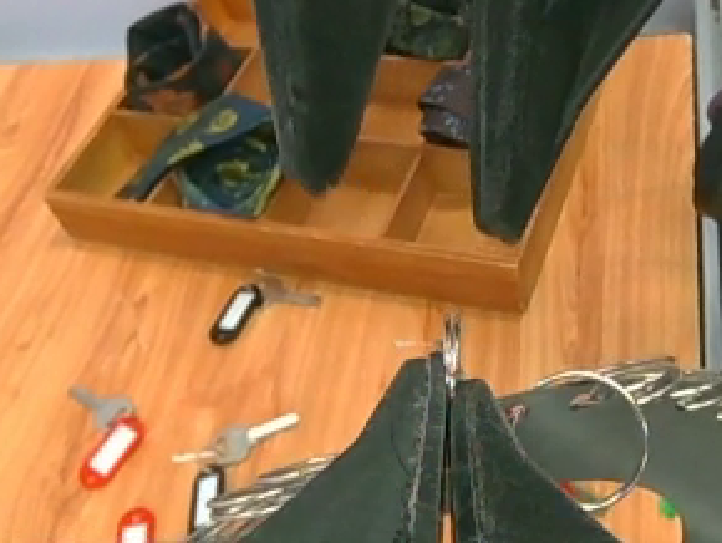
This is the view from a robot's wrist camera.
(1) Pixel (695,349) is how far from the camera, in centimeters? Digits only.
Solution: 55.8
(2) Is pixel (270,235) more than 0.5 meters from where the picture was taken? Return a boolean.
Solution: True
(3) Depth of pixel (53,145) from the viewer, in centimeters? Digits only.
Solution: 81.4
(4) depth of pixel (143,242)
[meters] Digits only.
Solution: 0.701
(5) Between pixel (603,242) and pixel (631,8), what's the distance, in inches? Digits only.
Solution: 18.7
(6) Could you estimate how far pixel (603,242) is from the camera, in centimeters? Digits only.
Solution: 62.3
